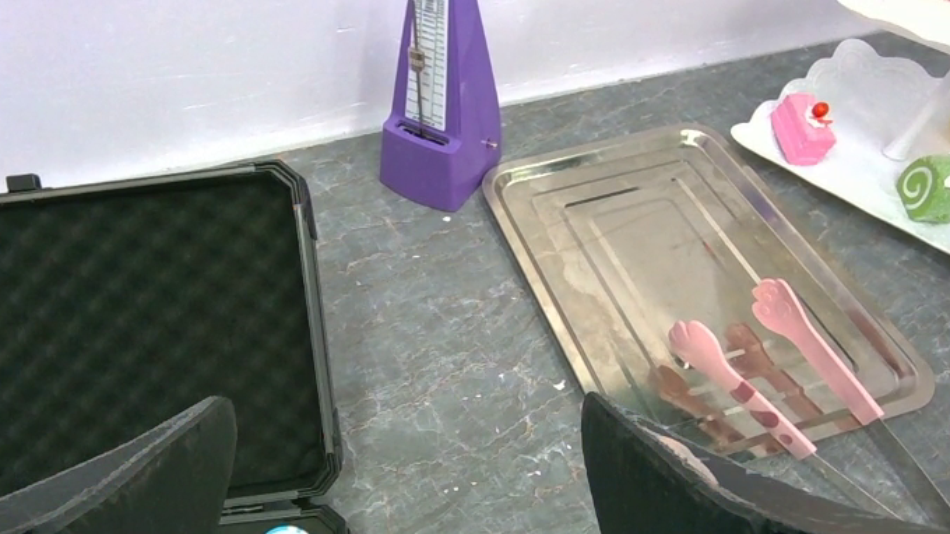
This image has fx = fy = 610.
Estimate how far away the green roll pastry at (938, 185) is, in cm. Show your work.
True size ≈ 5.8 cm
Edge pixels: (938, 155), (938, 222)
Size in pixels = 222 - 155 = 67 px
Depth = focal length × true size / size in pixels = 610 × 5.8 / 67 = 52.8 cm
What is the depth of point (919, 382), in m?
0.456
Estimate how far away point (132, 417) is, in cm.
39.2
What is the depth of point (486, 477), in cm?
43.9
